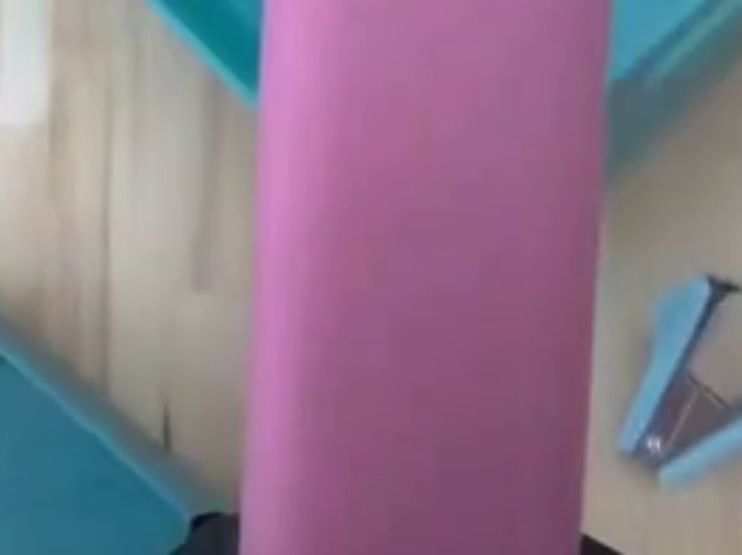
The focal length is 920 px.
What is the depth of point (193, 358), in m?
0.307
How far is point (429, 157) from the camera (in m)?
0.075
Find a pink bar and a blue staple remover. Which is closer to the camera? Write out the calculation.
Pink bar: pixel (431, 72), depth: about 7.5 cm
Blue staple remover: pixel (689, 428), depth: about 25.4 cm
Comparison: 7.5 < 25.4
Answer: pink bar
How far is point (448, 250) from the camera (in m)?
0.075
